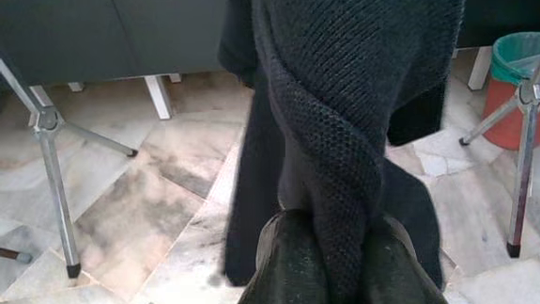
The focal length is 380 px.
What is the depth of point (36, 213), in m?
1.019
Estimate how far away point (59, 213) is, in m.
0.840
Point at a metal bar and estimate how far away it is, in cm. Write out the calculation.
Location: (531, 117)
Opposite edges: (511, 256), (533, 104)
Apparent span = √((533 − 511)² + (256 − 104)²) = 154 px
Physical span ≈ 33.8 cm
Distance from the camera = focal length × physical span / apparent span = 380 × 33.8 / 154 = 83.4 cm
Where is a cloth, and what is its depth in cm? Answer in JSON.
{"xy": [351, 49], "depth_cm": 6.3}
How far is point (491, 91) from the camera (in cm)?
105.6
